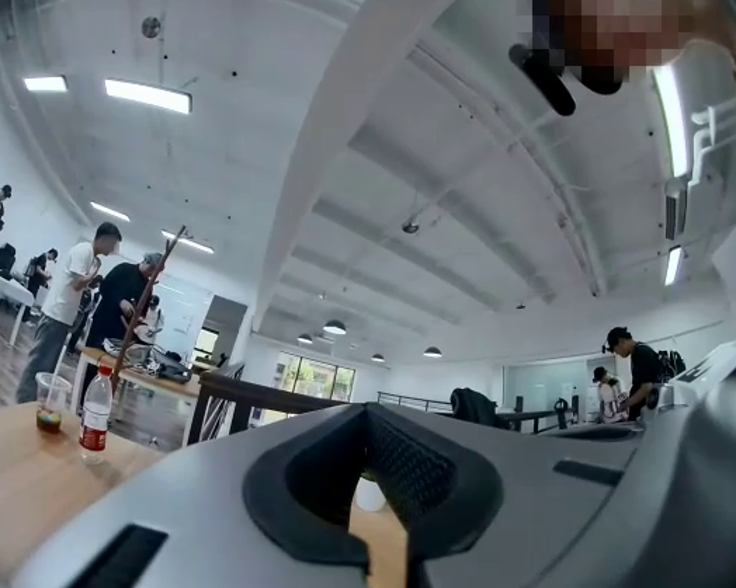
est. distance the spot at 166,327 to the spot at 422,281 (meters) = 6.30
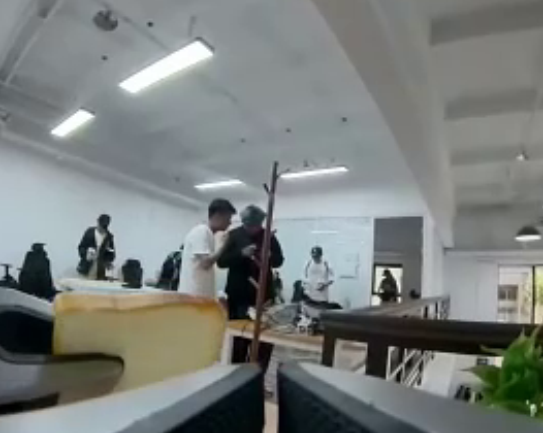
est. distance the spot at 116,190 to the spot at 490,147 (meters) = 7.25
